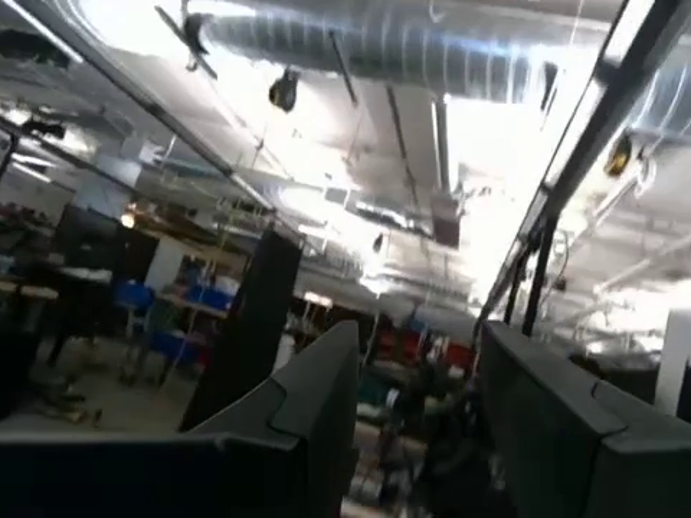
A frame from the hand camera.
- Figure out whether the surface at (508,22) or the surface at (75,363) is nearer the camera. Reply in plain English.
- Between the surface at (75,363) and the surface at (508,22), the lens is nearest to the surface at (508,22).
- Which has more distance from the camera: the surface at (137,393) or the surface at (330,272)? Reply in plain English.
- Of the surface at (330,272) and the surface at (137,393), the more distant from the viewpoint is the surface at (330,272).
- What's the z-distance of the surface at (575,291) from the camera? (Unit: m) Reply in plain English.
- The surface at (575,291) lies at roughly 5.41 m from the camera.
- What's the depth to the surface at (115,429)? (Unit: m) Reply in plain English.
- The distance between the lens and the surface at (115,429) is 3.65 m.
- I want to know how far the surface at (330,272) is from the surface at (514,41). (Unit: m) Reply in plain English.
- Measured in 3D, the distance from the surface at (330,272) to the surface at (514,41) is 4.00 m.
- Checking: how far is the surface at (115,429) from the surface at (137,393)? (Unit: m) Reply in plain English.
- The actual distance between the surface at (115,429) and the surface at (137,393) is close to 1.08 m.
